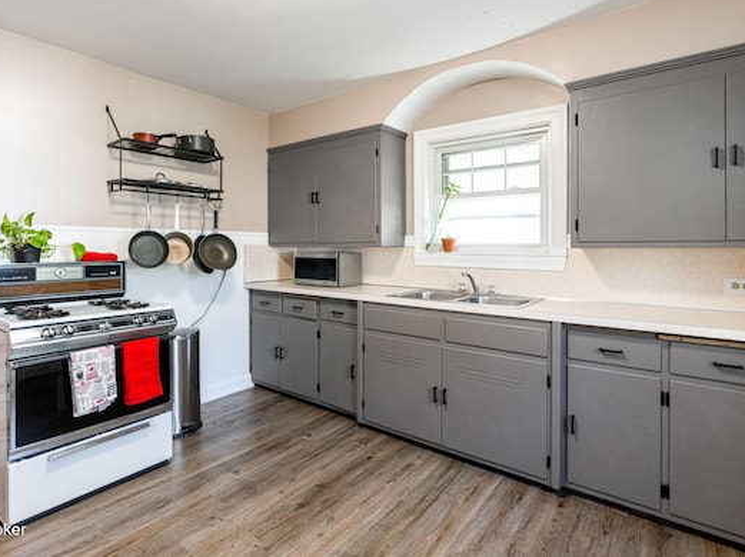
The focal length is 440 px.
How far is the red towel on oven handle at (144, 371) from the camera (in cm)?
239.3
